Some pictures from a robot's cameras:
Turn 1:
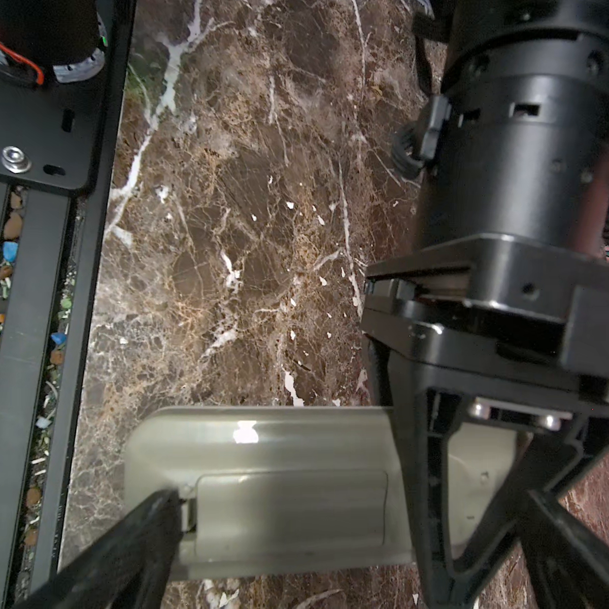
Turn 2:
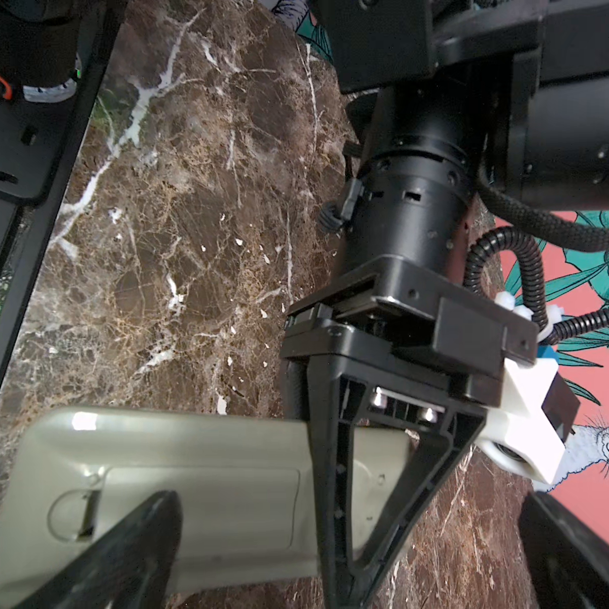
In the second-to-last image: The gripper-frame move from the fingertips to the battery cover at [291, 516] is 1.5 centimeters to the left, 0.7 centimeters down and 0.3 centimeters forward.
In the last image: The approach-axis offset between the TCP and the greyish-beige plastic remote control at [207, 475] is 1.0 centimeters.
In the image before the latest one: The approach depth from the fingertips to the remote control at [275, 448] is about 1.1 centimeters.
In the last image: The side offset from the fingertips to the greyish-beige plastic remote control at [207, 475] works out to 4.1 centimeters to the left.
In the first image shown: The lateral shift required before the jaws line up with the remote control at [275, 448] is 1.9 centimeters to the left.
